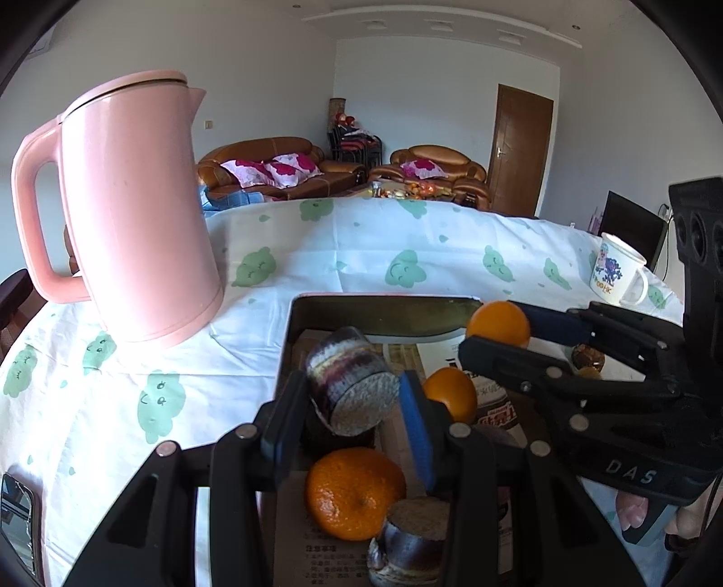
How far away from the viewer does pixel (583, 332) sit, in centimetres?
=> 11.1 centimetres.
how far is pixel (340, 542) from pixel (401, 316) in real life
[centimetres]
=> 16.4 centimetres.
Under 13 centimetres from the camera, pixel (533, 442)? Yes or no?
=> Yes.
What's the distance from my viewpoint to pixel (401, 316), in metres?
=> 0.214 metres.
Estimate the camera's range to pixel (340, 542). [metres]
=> 0.101 metres.
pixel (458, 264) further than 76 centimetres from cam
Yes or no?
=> No.
